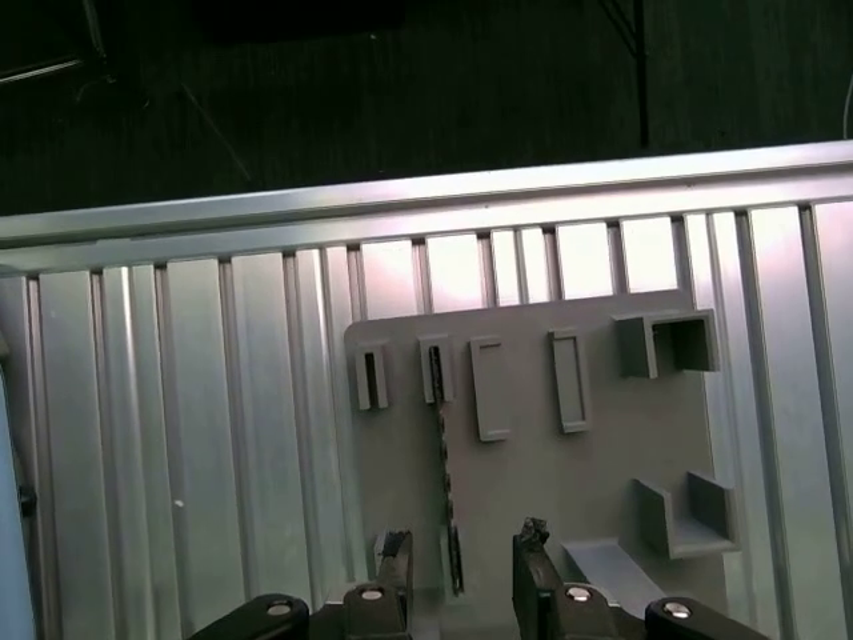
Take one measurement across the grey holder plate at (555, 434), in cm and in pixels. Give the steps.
Physical size ≈ 20.6 cm
Edge pixels: (360, 486), (709, 451)
Apparent size = √((709 - 360)² + (486 - 451)²) = 351 px
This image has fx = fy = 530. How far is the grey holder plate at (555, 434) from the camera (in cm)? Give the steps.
Depth = focal length × physical size / apparent size = 530 × 20.6 / 351 = 31.1 cm
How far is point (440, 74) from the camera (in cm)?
113.5
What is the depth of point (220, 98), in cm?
113.1
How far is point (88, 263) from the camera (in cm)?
31.7
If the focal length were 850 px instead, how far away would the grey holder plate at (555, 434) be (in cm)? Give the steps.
Depth = focal length × physical size / apparent size = 850 × 20.6 / 351 = 49.9 cm
